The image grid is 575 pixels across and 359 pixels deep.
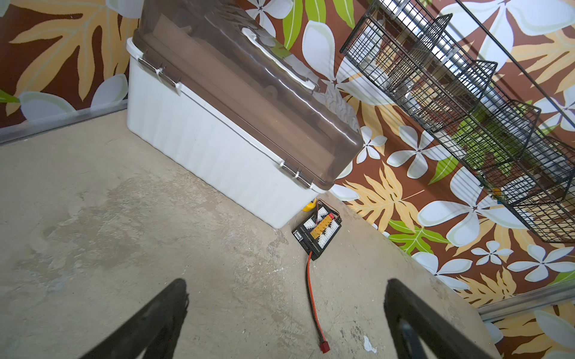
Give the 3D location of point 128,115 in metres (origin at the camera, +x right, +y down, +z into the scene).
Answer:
(-0.241, -0.090, 0.308)

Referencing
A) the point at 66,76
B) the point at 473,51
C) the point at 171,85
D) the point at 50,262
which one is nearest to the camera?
the point at 50,262

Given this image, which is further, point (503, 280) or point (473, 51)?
point (503, 280)

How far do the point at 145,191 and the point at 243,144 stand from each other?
0.508 ft

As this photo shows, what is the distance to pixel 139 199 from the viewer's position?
27.6 centimetres

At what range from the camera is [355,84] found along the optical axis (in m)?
0.489

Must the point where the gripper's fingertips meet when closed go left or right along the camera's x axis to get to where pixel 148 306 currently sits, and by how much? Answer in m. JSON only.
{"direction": "left", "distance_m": 0.051}

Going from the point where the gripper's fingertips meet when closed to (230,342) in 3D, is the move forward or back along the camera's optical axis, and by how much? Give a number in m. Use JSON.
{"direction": "forward", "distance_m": 0.142}

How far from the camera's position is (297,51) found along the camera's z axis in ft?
1.590

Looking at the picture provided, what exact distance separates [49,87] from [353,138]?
1.436 ft

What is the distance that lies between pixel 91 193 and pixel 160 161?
0.099 metres

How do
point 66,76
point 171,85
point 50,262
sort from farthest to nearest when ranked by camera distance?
1. point 66,76
2. point 171,85
3. point 50,262

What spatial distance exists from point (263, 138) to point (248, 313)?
22.0cm

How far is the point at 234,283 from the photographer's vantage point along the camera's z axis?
0.281 meters

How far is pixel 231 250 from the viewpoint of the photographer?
30.7cm

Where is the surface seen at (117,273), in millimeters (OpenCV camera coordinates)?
(-182, 97, 217)

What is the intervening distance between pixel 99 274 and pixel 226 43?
0.891 feet

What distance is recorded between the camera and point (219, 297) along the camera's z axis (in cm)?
25.8

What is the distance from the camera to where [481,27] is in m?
0.362

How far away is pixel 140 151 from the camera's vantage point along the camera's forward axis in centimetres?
32.2

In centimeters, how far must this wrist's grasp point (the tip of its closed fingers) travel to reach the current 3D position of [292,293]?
25.9

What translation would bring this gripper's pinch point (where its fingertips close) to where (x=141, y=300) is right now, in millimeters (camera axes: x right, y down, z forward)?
(-154, 72, 120)

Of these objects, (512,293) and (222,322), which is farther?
(512,293)

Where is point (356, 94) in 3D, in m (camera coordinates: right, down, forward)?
(0.175, -0.191, 0.498)

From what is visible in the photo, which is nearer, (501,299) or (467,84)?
(467,84)

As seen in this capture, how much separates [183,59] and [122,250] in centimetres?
22.5

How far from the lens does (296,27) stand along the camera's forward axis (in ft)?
1.515
